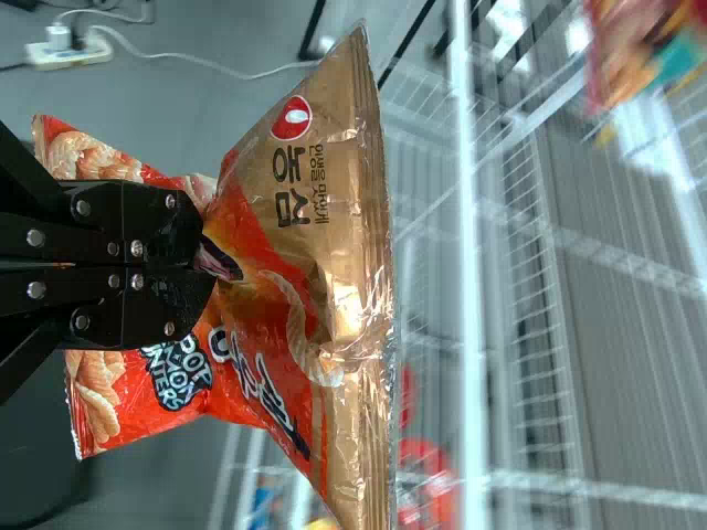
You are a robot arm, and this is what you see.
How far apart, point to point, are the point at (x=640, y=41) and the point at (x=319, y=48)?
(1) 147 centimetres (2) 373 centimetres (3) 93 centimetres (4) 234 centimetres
(1)
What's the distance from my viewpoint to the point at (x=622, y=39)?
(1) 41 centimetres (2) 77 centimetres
(1)
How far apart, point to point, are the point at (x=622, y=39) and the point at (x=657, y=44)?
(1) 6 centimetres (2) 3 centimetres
(2)
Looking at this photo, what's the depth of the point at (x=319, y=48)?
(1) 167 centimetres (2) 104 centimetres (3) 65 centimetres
(1)
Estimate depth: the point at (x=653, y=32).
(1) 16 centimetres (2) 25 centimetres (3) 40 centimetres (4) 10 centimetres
(3)
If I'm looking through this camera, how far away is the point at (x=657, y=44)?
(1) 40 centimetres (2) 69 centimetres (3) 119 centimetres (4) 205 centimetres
(1)
